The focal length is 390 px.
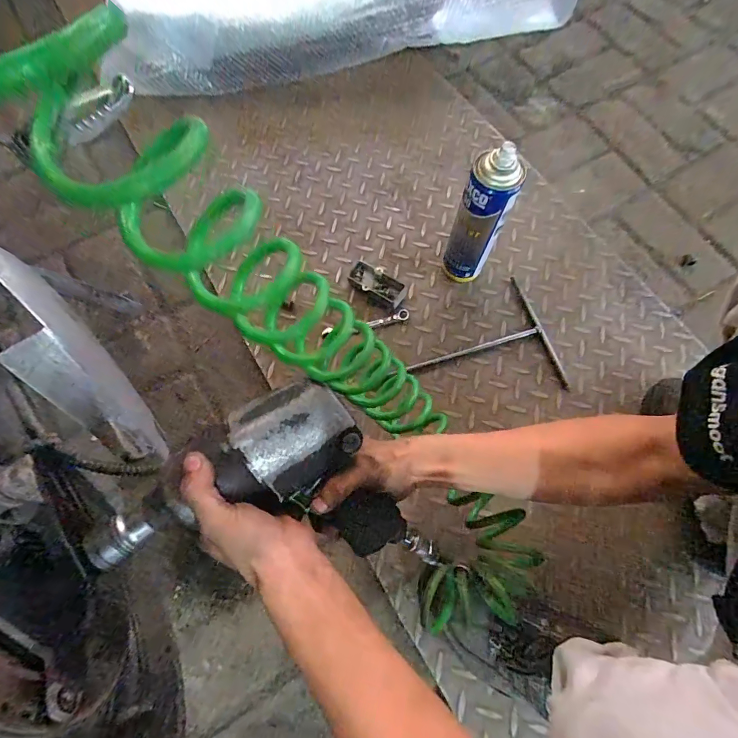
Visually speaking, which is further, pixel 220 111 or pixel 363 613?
pixel 220 111

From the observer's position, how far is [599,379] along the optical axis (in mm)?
582

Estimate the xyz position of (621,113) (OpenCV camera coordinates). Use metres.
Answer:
(0.491, -0.497, 0.756)

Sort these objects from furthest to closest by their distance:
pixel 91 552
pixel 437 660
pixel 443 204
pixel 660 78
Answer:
pixel 660 78, pixel 443 204, pixel 437 660, pixel 91 552

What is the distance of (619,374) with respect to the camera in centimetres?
58.4

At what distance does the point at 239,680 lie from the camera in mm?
474

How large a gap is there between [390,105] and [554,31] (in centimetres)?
36.2

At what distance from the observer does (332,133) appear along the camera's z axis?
0.724 meters

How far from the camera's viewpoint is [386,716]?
0.758 feet

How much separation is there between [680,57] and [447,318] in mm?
755

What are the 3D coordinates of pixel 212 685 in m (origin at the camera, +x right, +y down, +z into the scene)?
(-0.189, 0.383, 0.470)

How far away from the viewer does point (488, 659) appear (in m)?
0.428

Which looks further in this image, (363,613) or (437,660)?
(437,660)

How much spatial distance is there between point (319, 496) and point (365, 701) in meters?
0.131

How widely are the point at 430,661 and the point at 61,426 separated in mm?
469

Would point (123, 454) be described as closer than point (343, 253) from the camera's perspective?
Yes

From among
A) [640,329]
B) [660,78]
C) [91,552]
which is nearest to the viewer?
[91,552]

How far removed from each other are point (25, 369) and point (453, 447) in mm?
349

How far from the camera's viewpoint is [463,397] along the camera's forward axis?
57.6 cm

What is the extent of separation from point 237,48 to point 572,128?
644 millimetres

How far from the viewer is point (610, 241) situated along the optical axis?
0.666 metres

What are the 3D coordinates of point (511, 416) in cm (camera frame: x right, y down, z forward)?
(20.8, 6.9, 56.7)

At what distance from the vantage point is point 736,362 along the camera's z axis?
270 mm
